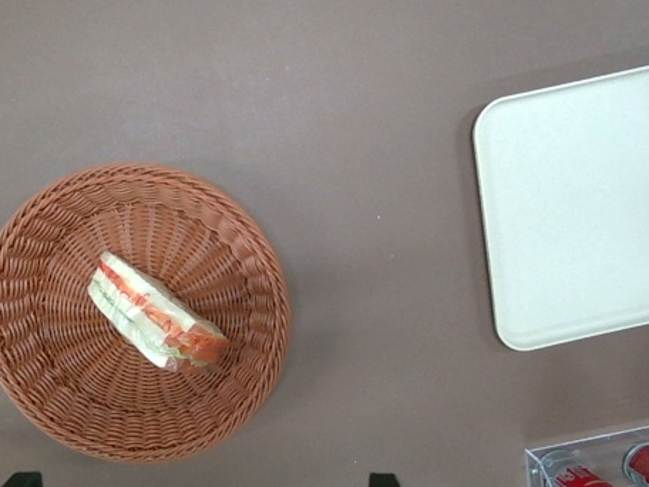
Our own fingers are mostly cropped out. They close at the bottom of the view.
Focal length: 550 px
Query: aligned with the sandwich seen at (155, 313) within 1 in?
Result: No
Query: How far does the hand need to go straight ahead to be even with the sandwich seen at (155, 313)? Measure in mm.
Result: 313
